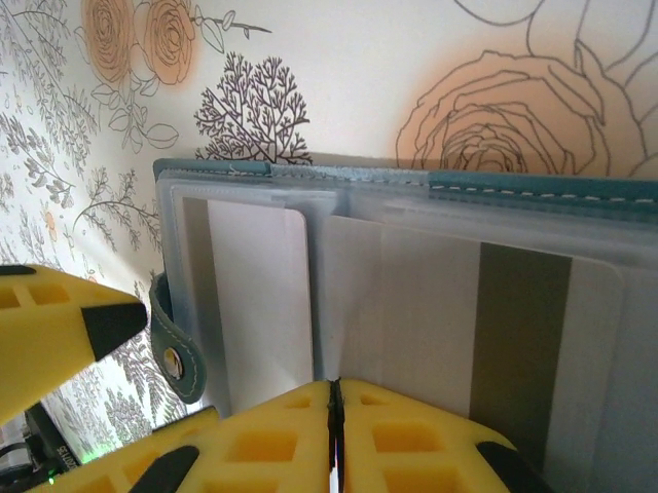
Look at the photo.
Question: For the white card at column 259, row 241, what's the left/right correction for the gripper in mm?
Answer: Left 19 millimeters

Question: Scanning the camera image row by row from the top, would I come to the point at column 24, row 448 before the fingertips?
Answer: No

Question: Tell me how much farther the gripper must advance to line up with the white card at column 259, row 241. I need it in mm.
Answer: Roughly 20 millimeters

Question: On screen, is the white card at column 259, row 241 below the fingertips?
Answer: No

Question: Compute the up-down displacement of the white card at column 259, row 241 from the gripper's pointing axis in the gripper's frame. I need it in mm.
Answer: Up 31 millimeters

